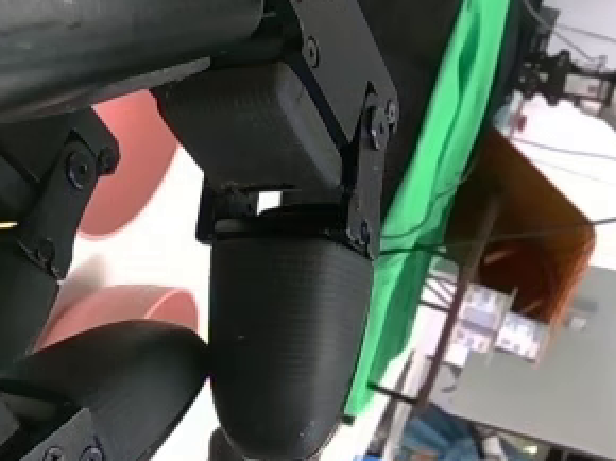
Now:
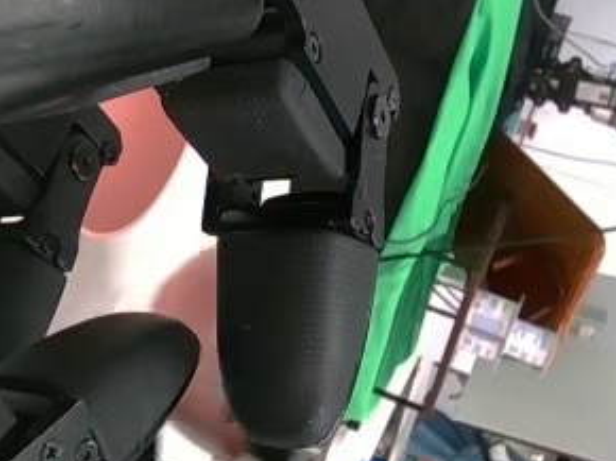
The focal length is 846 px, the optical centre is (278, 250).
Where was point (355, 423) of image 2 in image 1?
[350, 418]
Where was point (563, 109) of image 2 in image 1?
[553, 102]
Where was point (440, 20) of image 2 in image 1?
[429, 15]
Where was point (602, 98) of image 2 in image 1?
[590, 91]
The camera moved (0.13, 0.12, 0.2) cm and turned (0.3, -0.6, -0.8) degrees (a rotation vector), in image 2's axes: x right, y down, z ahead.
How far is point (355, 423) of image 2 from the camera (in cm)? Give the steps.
Match in image 1: (350, 418)
Lens distortion: small
With the camera's turn undone = (350, 418) rotated by (-0.3, 0.6, 0.8) degrees = (357, 424)
Shift in x = 357 - 355 = 2 px, too small to triangulate
Depth by eye ≈ 123.8 cm
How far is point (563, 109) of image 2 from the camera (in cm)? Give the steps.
Match in image 1: (553, 102)
Lens distortion: small
With the camera's turn undone = (553, 102) rotated by (-0.3, 0.6, 0.8) degrees = (565, 110)
Shift in x = 565 - 563 = 2 px, too small to triangulate
Depth by eye ≈ 136.0 cm
